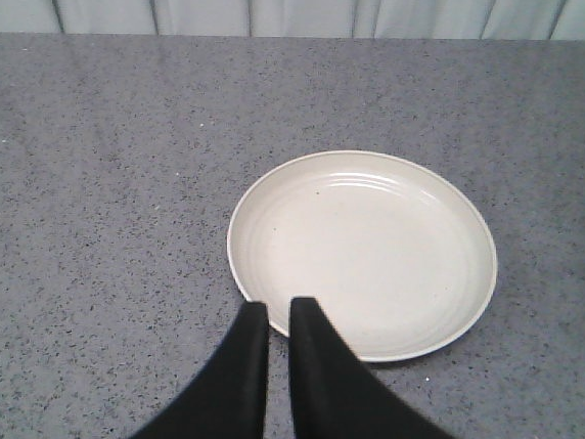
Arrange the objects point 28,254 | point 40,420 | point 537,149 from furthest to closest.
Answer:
1. point 537,149
2. point 28,254
3. point 40,420

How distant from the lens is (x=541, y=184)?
1.518 ft

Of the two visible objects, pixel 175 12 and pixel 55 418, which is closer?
pixel 55 418

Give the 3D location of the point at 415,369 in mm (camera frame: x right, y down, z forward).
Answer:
(81, 99, 341)

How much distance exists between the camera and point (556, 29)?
63.1 centimetres

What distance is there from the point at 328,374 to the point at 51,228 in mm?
399

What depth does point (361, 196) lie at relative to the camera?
43.5cm

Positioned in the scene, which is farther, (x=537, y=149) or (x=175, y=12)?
(x=175, y=12)

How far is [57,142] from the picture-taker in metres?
0.498

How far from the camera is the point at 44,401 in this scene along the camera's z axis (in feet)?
1.068

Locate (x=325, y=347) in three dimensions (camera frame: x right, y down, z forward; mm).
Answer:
(6, 23, 92)

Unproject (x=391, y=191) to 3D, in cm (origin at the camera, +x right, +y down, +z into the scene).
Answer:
(8.4, -2.4, 43.7)

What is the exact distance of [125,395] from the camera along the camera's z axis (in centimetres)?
32.9

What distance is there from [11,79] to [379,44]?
43.8cm

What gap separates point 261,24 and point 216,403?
2.057ft

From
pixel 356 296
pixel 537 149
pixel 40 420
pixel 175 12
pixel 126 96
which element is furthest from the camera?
pixel 175 12

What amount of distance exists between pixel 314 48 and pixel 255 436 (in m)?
0.604

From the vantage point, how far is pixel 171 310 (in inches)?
14.59

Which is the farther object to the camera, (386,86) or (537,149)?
(386,86)

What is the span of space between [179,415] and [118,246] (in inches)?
14.28

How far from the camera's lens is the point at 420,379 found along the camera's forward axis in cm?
33.8

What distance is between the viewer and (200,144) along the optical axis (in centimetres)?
49.7

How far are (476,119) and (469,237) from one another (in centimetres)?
18.6
